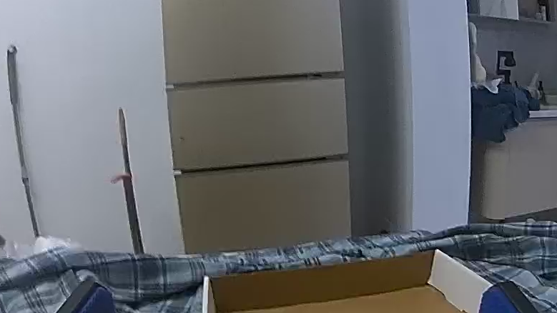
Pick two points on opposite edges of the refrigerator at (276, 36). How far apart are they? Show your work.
Real size ≈ 51.9 cm
Edges: (164, 44), (341, 32)
Size in the image = sqrt((341 - 164)^2 + (44 - 32)^2) = 177 px
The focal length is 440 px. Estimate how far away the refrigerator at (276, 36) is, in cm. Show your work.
Depth = focal length * real size / size in the image = 440 * 51.9 / 177 = 129.0 cm
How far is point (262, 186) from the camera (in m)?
1.29
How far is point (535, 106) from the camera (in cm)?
154.5
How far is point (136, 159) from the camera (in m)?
1.68
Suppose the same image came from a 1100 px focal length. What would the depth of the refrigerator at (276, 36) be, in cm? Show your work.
Depth = focal length * real size / size in the image = 1100 * 51.9 / 177 = 322.5 cm
